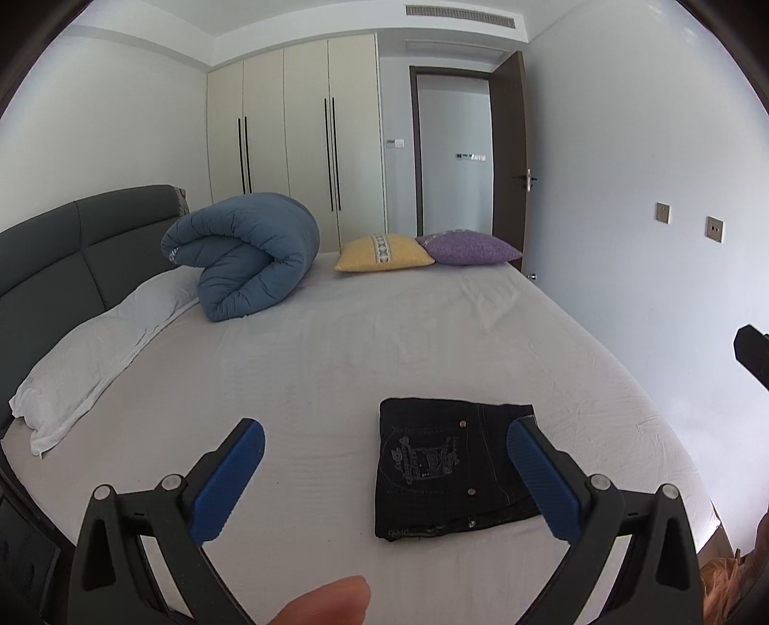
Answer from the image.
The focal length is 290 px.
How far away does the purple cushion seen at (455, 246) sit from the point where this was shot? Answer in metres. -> 1.282
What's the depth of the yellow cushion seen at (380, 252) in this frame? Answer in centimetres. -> 131.1
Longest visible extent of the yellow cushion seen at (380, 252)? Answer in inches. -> 15.4
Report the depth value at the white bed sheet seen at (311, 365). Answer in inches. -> 27.2
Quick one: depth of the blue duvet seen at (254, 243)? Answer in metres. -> 0.922
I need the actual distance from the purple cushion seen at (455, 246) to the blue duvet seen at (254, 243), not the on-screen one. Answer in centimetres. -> 86.0
